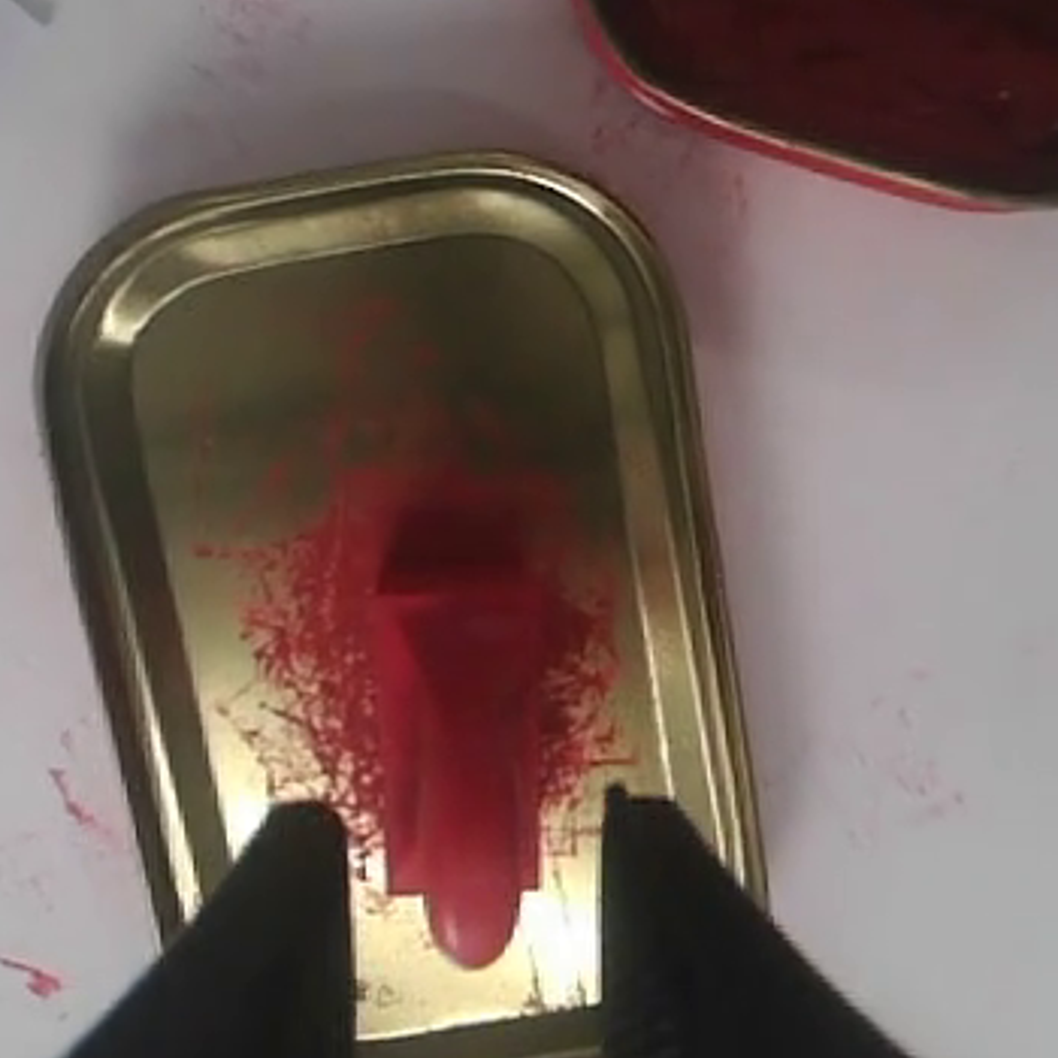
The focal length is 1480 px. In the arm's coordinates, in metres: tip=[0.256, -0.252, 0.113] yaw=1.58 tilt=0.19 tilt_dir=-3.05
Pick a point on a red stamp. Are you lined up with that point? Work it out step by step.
Red stamp: at (464, 726)
Going straight down, the gripper lands at: (473, 677)
Error right in the picture: about -0.001 m
Error up in the picture: about -0.005 m
Picture right, in the arm's axes = (cos(yaw), sin(yaw)) = (cos(1.58), sin(1.58)) = (-0.009, 1.000)
Picture up, in the arm's axes = (-sin(yaw), cos(yaw)) = (-1.000, -0.009)
Move = error right * picture right + error up * picture up = -0.001 * (-0.009, 1.000) + (-0.005) * (-1.000, -0.009) = (0.005, -0.001) m
Target = tip + move = (0.256, -0.252) + (0.005, -0.001) = (0.261, -0.253) m
Length of the move = sqrt(0.005^2 + (-0.001)^2) = 0.005 m
Lined up (within 0.02 m)? 0.005 < 0.02, so yes
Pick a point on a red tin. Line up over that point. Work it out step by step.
Red tin: at (911, 1)
Going straight down, the gripper lands at: (473, 677)
Error right in the picture: about 0.053 m
Error up in the picture: about 0.082 m
Picture right, in the arm's axes = (cos(yaw), sin(yaw)) = (cos(1.58), sin(1.58)) = (-0.009, 1.000)
Picture up, in the arm's axes = (-sin(yaw), cos(yaw)) = (-1.000, -0.009)
Move = error right * picture right + error up * picture up = 0.053 * (-0.009, 1.000) + 0.082 * (-1.000, -0.009) = (-0.082, 0.052) m
Target = tip + move = (0.256, -0.252) + (-0.082, 0.052) = (0.174, -0.200) m
Length of the move = sqrt((-0.082)^2 + 0.052^2) = 0.097 m
Already lined up (within 0.02 m)? 0.097 >= 0.02, so no
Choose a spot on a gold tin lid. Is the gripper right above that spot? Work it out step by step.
Gold tin lid: at (95, 457)
Going straight down, the gripper lands at: (473, 677)
Error right in the picture: about -0.052 m
Error up in the picture: about 0.023 m
Picture right, in the arm's axes = (cos(yaw), sin(yaw)) = (cos(1.58), sin(1.58)) = (-0.009, 1.000)
Picture up, in the arm's axes = (-sin(yaw), cos(yaw)) = (-1.000, -0.009)
Move = error right * picture right + error up * picture up = -0.052 * (-0.009, 1.000) + 0.023 * (-1.000, -0.009) = (-0.023, -0.052) m
Target = tip + move = (0.256, -0.252) + (-0.023, -0.052) = (0.233, -0.304) m
Length of the move = sqrt((-0.023)^2 + (-0.052)^2) = 0.057 m
Lined up (within 0.02 m)? 0.057 >= 0.02, so no
